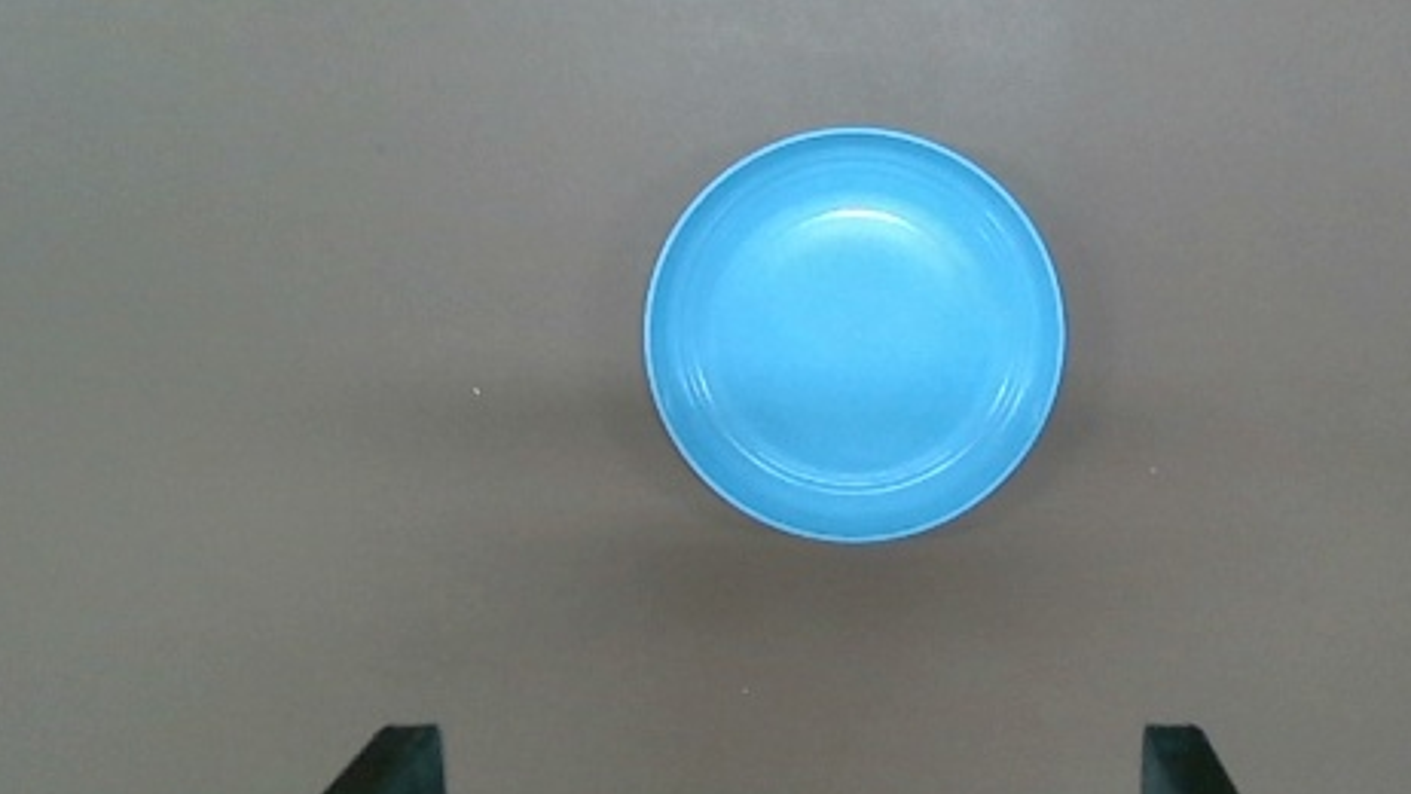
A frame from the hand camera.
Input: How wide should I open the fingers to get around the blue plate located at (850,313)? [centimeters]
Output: about 19.6 cm
